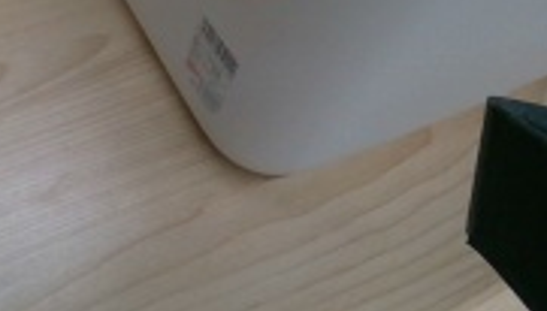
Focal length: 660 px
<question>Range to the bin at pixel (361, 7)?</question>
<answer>Around 18.8 cm.</answer>
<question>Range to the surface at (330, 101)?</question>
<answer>Around 22.9 cm.</answer>
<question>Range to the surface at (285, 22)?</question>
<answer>Around 20.5 cm.</answer>
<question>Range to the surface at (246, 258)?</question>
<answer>Around 26.8 cm.</answer>
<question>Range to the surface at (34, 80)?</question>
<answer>Around 27.1 cm.</answer>
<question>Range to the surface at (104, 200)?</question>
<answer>Around 25.6 cm.</answer>
